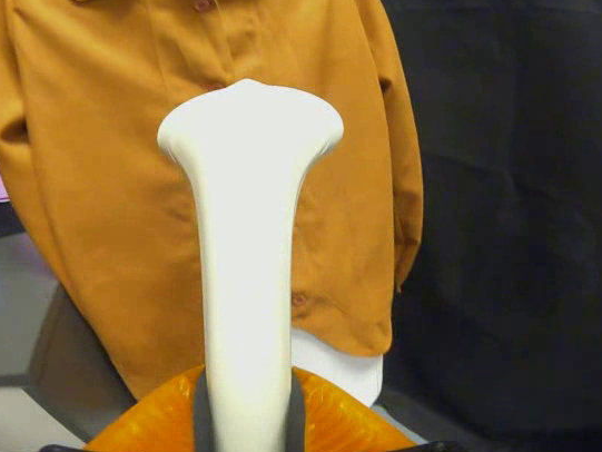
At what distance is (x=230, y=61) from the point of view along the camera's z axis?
0.987 ft

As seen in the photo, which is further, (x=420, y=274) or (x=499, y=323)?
(x=420, y=274)

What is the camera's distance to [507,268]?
0.692 m

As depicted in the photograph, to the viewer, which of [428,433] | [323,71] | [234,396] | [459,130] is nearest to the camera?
[234,396]

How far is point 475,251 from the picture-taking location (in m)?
0.758

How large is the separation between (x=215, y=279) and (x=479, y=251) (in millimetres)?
762

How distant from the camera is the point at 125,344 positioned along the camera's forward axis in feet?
1.100

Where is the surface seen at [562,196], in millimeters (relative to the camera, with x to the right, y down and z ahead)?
(492, -56, 548)

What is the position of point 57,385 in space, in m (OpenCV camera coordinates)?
(-0.200, 0.161, 0.231)

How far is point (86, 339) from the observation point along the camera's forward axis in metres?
0.333

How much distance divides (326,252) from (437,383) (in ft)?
2.708

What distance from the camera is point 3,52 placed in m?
0.222

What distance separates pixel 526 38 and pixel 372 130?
1.476ft

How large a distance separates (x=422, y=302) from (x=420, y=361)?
22.9 cm

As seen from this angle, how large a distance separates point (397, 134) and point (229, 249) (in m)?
0.363

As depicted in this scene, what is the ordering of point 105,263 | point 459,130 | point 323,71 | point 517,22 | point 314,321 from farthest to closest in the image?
point 459,130
point 517,22
point 314,321
point 323,71
point 105,263

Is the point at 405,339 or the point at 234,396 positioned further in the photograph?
the point at 405,339

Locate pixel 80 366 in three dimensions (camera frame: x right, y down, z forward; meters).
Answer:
(-0.218, 0.170, 0.297)

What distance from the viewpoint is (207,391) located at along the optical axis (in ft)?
0.368

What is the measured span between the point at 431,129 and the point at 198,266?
662 millimetres

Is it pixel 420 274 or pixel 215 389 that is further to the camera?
pixel 420 274

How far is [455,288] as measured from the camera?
83.2 centimetres

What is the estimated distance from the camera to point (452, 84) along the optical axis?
0.681 meters
